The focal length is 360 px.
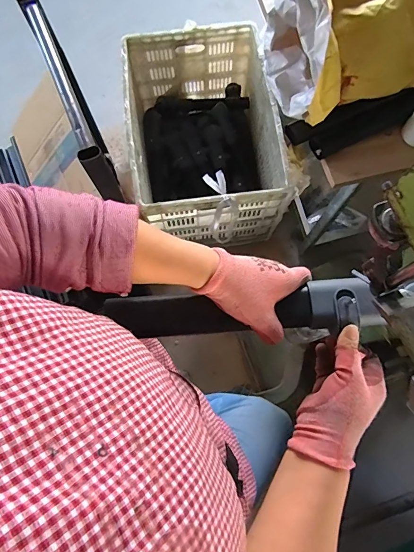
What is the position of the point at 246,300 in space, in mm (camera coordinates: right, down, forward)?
(40, 25, 366)

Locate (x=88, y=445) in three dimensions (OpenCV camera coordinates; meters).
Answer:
(-0.065, 0.093, 0.199)

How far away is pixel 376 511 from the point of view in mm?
1062

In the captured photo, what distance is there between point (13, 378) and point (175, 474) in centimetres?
11.0

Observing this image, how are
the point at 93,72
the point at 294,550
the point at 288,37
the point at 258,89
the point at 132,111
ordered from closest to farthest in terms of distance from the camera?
the point at 294,550
the point at 288,37
the point at 132,111
the point at 258,89
the point at 93,72

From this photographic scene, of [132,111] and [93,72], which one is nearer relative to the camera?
[132,111]

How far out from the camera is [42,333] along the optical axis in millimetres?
229

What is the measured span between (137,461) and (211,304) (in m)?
0.218

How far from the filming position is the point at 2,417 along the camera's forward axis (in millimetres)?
178

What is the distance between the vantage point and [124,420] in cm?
22.3

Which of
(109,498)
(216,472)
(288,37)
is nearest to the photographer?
(109,498)

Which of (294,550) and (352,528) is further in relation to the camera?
(352,528)

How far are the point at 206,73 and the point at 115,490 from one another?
1.555 metres

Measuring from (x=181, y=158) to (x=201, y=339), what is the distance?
70.7cm

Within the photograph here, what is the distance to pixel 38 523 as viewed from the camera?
0.520ft

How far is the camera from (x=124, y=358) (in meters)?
0.263

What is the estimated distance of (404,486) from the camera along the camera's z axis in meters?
1.092

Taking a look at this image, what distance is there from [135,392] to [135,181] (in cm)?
94.0

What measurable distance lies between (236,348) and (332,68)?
3.191ft

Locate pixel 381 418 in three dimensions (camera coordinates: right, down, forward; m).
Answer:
(0.611, 0.501, 1.271)

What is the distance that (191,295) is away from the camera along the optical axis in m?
0.417

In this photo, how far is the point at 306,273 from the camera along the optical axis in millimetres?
416

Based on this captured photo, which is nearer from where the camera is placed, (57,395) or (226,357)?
(57,395)
